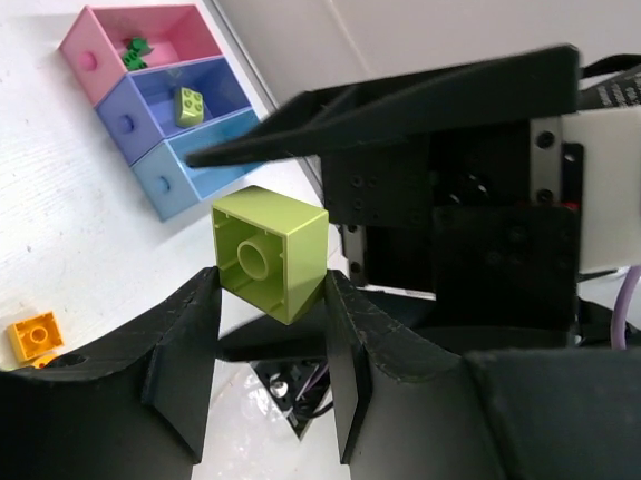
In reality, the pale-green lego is four centimetres wide.
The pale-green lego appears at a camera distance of thirteen centimetres.
